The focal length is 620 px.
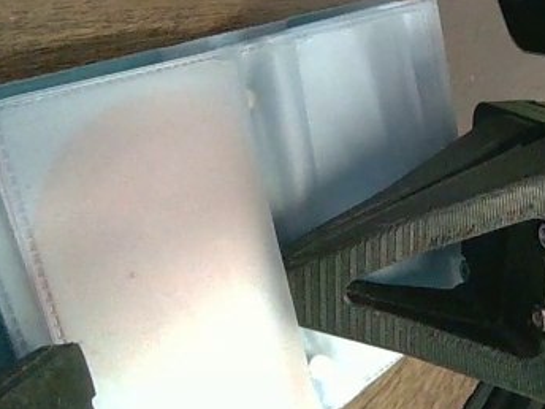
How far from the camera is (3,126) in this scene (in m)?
0.100

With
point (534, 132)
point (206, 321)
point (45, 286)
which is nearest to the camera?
point (45, 286)

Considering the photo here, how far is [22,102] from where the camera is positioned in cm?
10.3

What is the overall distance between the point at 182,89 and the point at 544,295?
0.093m

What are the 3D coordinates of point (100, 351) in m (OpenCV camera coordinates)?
(-0.028, 0.024, 0.112)

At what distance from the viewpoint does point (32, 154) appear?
10.3 cm

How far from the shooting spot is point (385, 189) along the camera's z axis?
0.505 ft

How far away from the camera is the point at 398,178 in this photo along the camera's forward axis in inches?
6.78

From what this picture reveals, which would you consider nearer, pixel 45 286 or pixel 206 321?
pixel 45 286

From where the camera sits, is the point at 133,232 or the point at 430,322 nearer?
the point at 133,232

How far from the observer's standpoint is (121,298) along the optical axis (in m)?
0.113

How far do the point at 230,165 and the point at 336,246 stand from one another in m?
0.031

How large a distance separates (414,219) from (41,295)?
0.076 metres

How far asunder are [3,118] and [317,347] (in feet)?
0.288

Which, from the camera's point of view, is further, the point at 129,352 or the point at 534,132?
the point at 534,132

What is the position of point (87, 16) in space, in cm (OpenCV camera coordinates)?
(-3.5, -3.6, 12.1)

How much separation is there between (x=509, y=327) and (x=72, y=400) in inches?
4.12

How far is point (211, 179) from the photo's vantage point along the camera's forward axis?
12.8 cm

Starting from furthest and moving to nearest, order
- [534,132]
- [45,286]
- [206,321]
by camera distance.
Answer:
[534,132]
[206,321]
[45,286]

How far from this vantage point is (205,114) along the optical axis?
12.7 cm

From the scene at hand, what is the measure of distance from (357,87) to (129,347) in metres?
0.086

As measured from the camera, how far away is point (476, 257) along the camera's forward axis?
0.553 feet

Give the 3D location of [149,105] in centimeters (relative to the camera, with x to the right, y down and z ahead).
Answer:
(-2.2, -1.8, 11.8)
